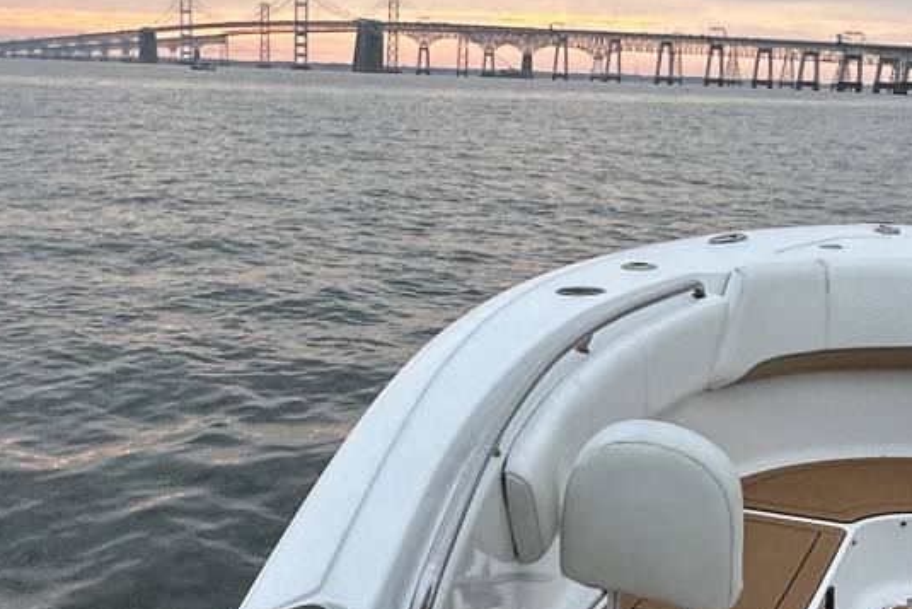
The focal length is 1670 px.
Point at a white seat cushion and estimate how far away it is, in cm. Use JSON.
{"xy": [657, 516], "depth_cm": 413.8}
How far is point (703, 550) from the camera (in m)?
4.14
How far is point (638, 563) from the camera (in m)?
4.18
